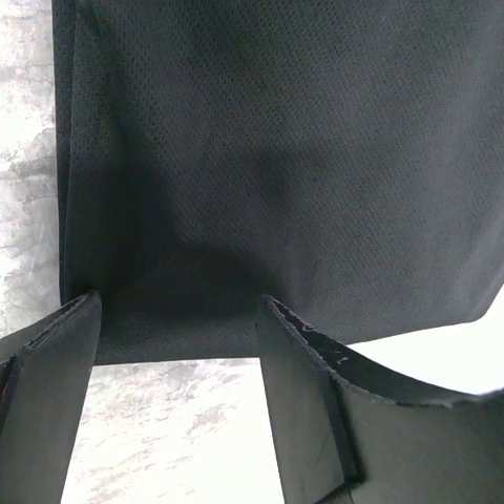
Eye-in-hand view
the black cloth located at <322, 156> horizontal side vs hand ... Right
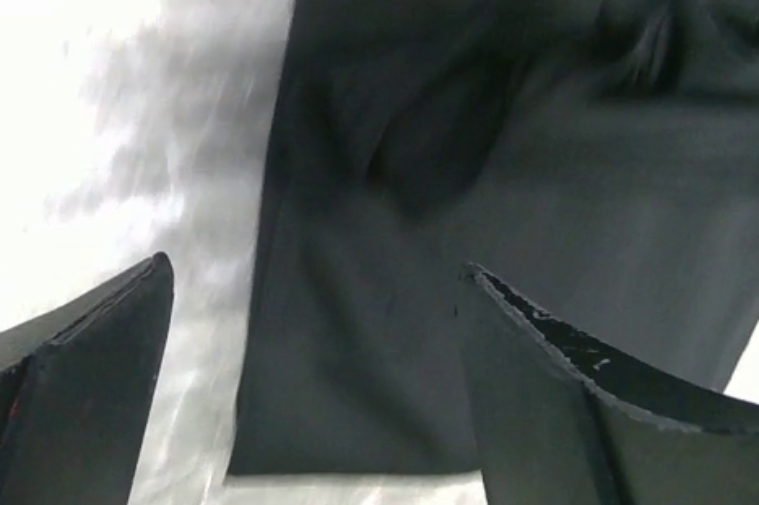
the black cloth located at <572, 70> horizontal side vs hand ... Right
